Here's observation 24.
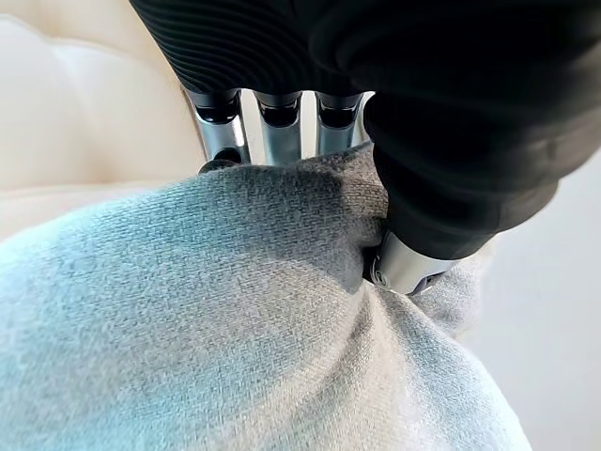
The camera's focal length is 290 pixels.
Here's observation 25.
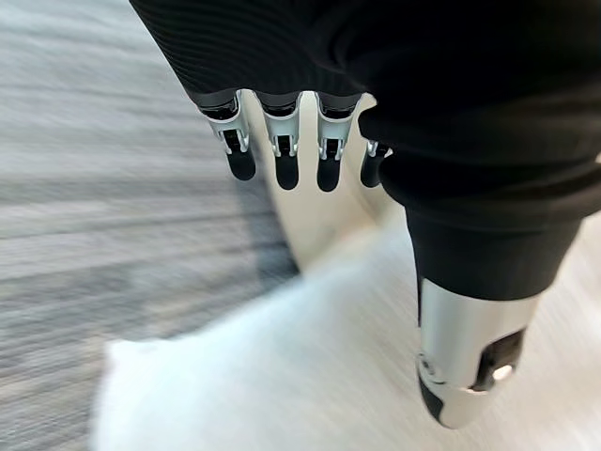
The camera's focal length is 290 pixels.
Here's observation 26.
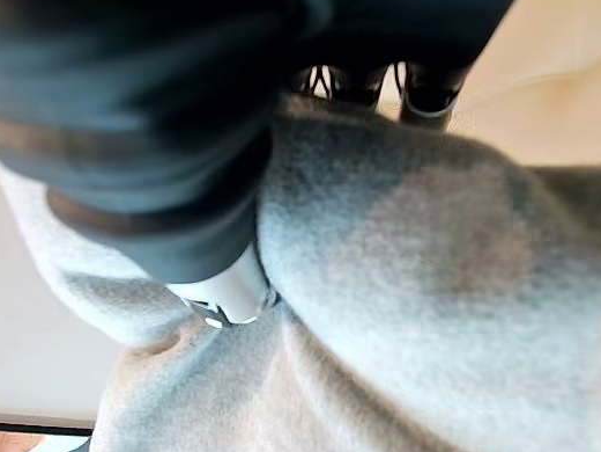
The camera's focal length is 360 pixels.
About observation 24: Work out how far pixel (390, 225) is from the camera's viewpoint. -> ~7.4 centimetres
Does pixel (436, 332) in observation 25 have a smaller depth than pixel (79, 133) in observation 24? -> Yes
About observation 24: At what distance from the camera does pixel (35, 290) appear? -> ~8.4 centimetres
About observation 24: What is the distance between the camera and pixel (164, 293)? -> ~8.5 centimetres
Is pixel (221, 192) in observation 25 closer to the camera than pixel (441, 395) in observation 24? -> No
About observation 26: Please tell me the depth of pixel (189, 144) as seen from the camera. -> ~6.4 centimetres
